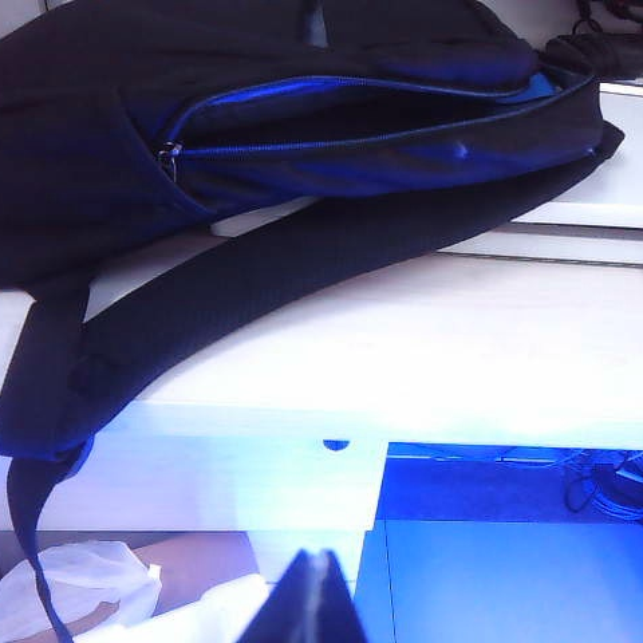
Input: the move, not forward, that aims the claw at the backpack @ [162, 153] in cm?
Output: Move the gripper 10.4 cm left and 0.4 cm up.
Input: How far ahead along the tool axis is the backpack from the TCP in cm?
Output: Something like 25.0 cm.
